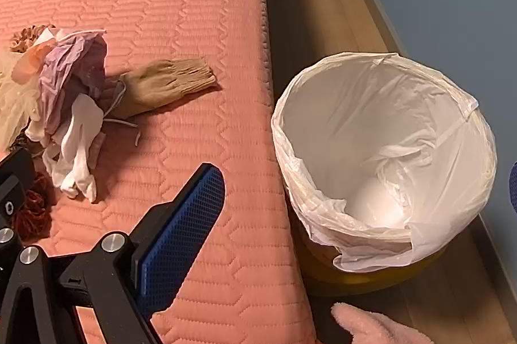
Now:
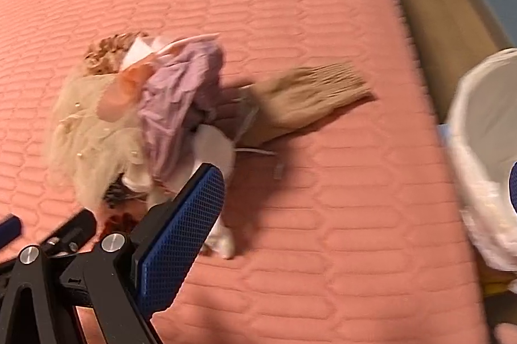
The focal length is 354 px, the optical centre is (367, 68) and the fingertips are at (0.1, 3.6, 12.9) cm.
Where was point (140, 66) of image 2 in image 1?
[43, 46]
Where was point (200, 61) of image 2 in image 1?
[80, 44]
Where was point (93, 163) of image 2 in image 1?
[5, 115]
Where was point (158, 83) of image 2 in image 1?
[51, 58]
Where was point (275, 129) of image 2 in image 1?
[138, 106]
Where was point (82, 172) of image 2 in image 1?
out of view
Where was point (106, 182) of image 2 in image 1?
[13, 131]
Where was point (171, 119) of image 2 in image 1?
[56, 83]
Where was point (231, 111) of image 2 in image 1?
[111, 93]
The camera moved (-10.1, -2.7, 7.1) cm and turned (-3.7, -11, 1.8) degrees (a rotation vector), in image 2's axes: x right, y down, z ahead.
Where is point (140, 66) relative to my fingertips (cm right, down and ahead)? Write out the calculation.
Match in image 1: (43, 46)
Lens distortion: too large to triangulate
Depth ≈ 20.0 cm
Right of the camera ≈ -15.1 cm
Down from the camera ≈ -0.2 cm
From the fingertips = (right, down, depth) - fingertips = (-15.1, -0.2, 20.0) - (0.1, 3.6, 12.9) = (-15.2, -3.8, 7.1) cm
Would the fingertips close on that exact spot? no
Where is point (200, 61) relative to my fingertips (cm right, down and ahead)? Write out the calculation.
Match in image 1: (80, 44)
Lens distortion: too large to triangulate
Depth ≈ 21.1 cm
Right of the camera ≈ -10.8 cm
Down from the camera ≈ -0.5 cm
From the fingertips = (right, down, depth) - fingertips = (-10.8, -0.5, 21.1) - (0.1, 3.6, 12.9) = (-10.9, -4.1, 8.2) cm
Would the fingertips close on that exact spot? no
